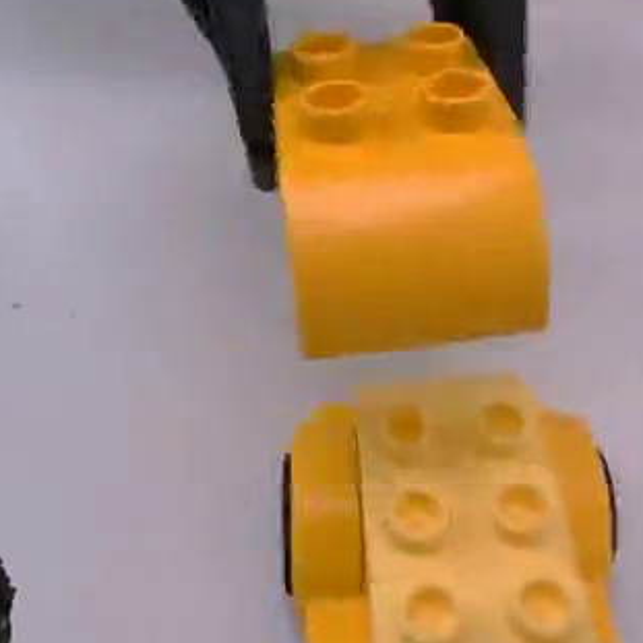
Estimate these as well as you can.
[INFO] the yellow block at [418, 232] grip opening: 3.1cm
[INFO] the yellow block at [418, 232] depth estimate: 9.7cm
